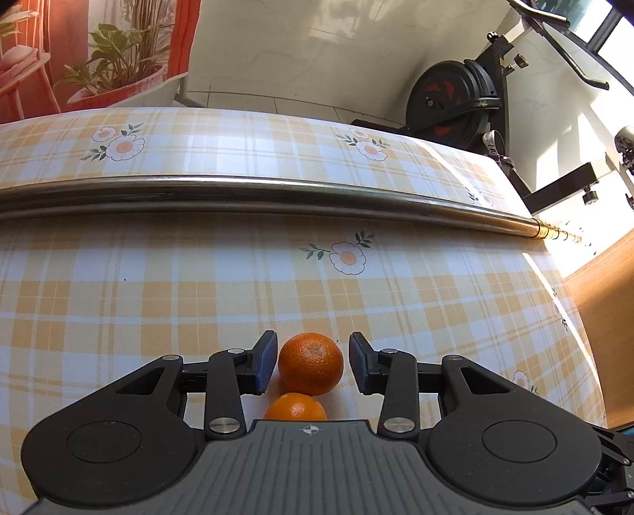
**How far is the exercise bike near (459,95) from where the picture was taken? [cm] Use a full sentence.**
Measured from the camera, the exercise bike near (459,95) is 87.6 centimetres away.

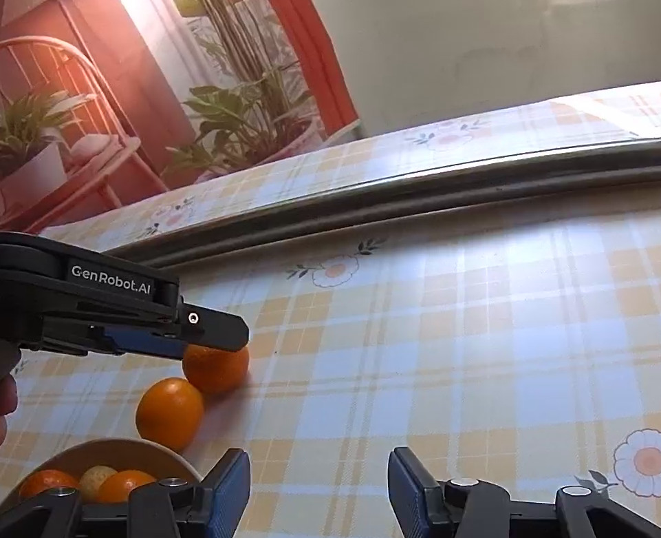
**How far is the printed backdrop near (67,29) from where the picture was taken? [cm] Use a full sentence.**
Measured from the camera, the printed backdrop near (67,29) is 82.2 centimetres away.

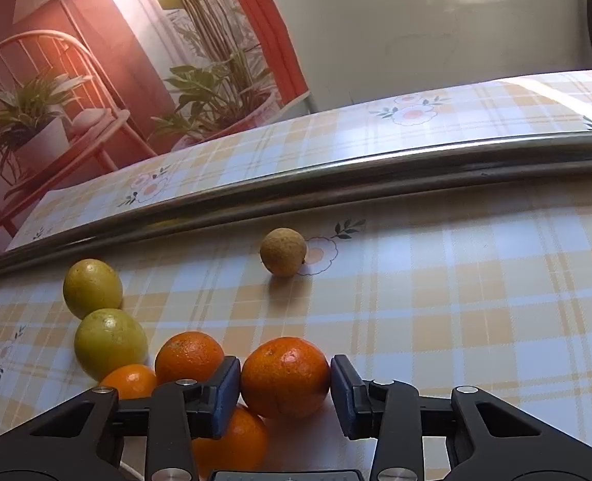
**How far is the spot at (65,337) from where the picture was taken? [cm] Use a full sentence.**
Measured from the camera, the spot at (65,337) is 27.0 centimetres away.

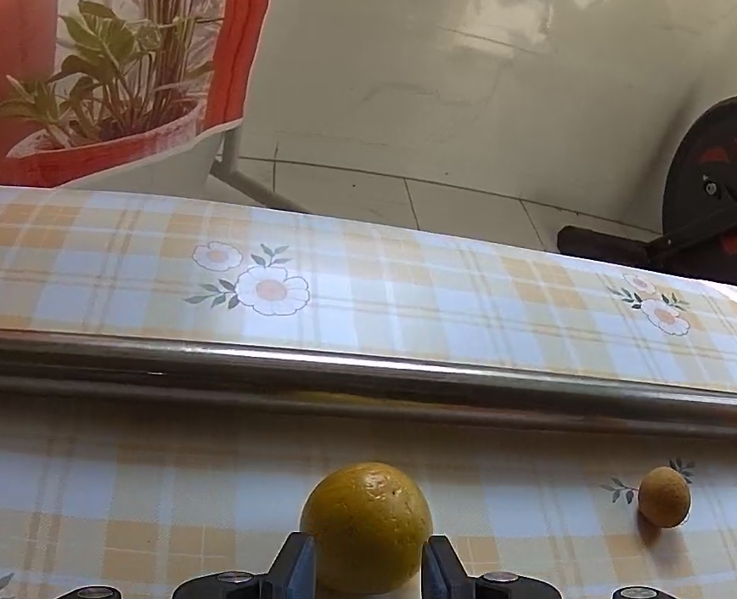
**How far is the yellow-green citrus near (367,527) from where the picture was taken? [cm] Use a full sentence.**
Measured from the camera, the yellow-green citrus near (367,527) is 19.2 centimetres away.

